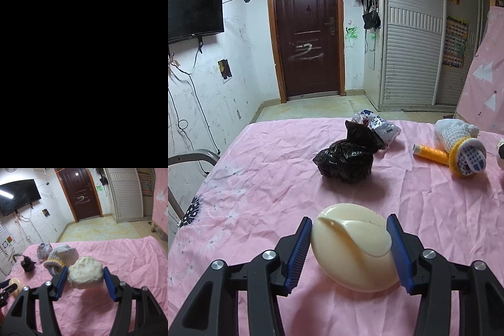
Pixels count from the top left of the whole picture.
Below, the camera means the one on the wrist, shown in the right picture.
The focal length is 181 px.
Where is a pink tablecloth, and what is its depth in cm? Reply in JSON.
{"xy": [260, 166], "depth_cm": 20.8}
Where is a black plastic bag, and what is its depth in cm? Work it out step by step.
Pixel: (347, 159)
Edges: (331, 177), (373, 130)
Size in the image = sqrt((373 - 331)^2 + (177 - 130)^2) = 63 px
True size ≈ 6.3 cm
Depth = focal length * true size / size in the image = 181 * 6.3 / 63 = 18.1 cm
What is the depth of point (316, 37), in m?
1.743
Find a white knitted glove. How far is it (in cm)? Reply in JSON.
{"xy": [458, 144], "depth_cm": 17.2}
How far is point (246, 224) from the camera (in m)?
0.150
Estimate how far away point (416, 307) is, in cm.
9.9
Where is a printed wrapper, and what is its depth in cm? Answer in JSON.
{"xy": [381, 127], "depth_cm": 22.9}
